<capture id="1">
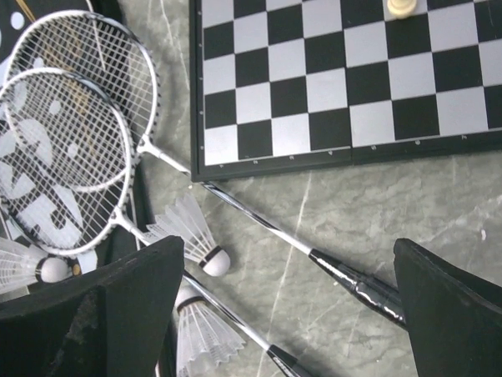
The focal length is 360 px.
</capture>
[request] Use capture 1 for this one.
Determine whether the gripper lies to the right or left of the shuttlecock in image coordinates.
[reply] Right.
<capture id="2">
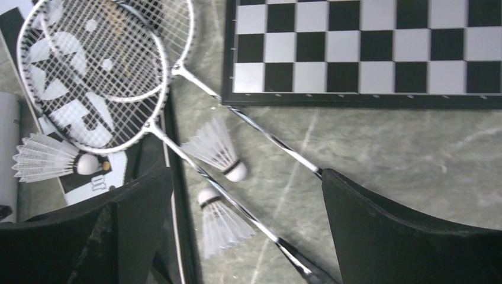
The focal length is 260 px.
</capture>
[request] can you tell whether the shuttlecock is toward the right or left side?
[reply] Left.
